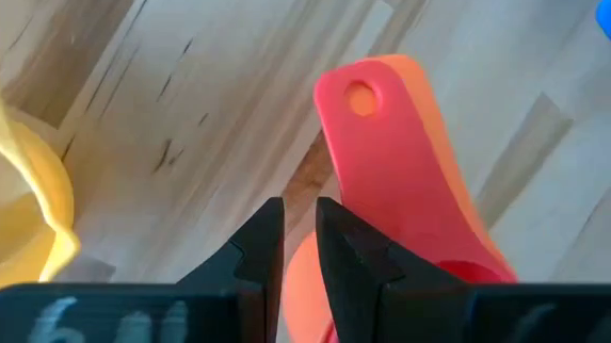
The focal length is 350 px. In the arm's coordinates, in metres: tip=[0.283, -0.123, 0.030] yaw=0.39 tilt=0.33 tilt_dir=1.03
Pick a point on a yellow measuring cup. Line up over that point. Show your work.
Yellow measuring cup: at (3, 241)
Where the gripper would land: (270, 184)
Error right in the image ≈ -0.101 m
Error up in the image ≈ -0.015 m
Image right, in the arm's axes = (cos(yaw), sin(yaw)) = (cos(0.39), sin(0.39)) = (0.925, 0.380)
Image up, in the arm's axes = (-sin(yaw), cos(yaw)) = (-0.380, 0.925)
Move = error right × image right + error up × image up = -0.101 × (0.925, 0.380) + (-0.015) × (-0.380, 0.925) = (-0.088, -0.052) m
Target = tip + move = (0.283, -0.123) + (-0.088, -0.052) = (0.195, -0.175) m
Distance to move = √((-0.088)² + (-0.052)²) = 0.102 m
Already lined up (within 0.02 m)? 0.102 ≥ 0.02, so no
